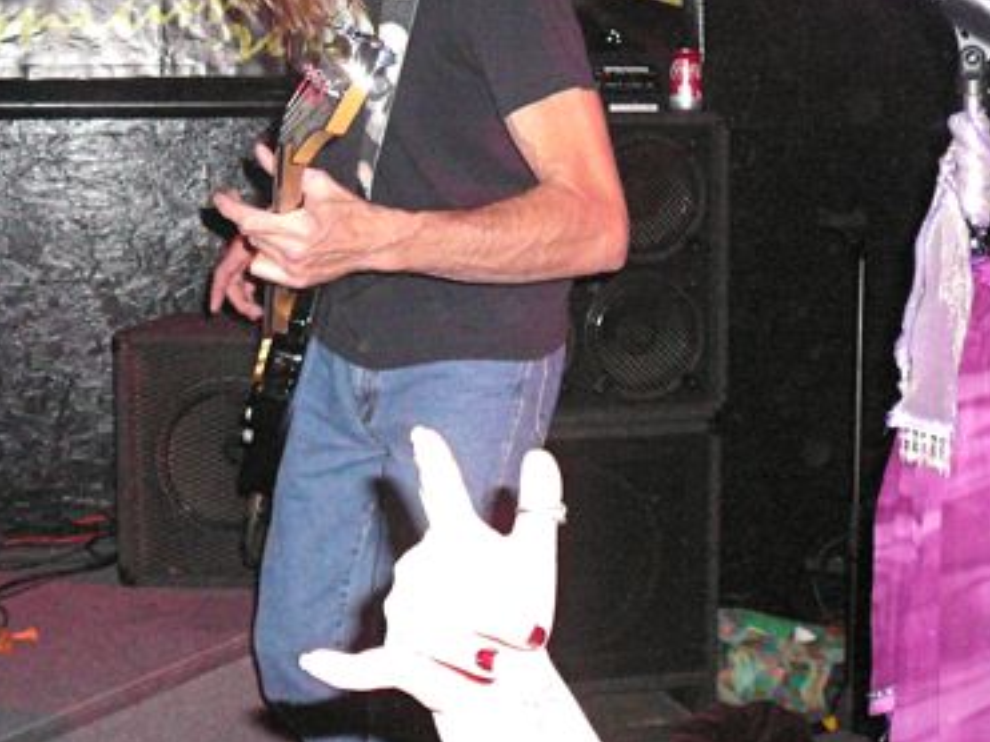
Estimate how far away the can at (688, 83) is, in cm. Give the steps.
Opposite edges: (686, 46), (686, 111)
Actual size: about 12.8 cm
Size in the image = 111 - 46 = 65 px
Focal length: about 1720 px
Depth = focal length * actual size / size in the image = 1720 * 12.8 / 65 = 338.7 cm
